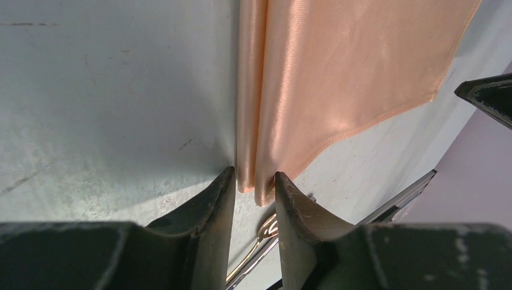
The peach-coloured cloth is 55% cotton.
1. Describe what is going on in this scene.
A dark gripper reaches in from the bottom of the view toward the edge of a folded, peach-coloured cloth. The cloth lies on a pale grey surface, with some thin metallic items nearby at the lower right.
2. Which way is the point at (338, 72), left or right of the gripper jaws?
Right.
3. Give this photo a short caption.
Gripper at a folded cloth's edge
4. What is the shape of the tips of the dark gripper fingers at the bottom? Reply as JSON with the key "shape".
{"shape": "tapered"}
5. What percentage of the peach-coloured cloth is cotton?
55%
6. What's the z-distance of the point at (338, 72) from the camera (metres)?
Around 0.163 meters.
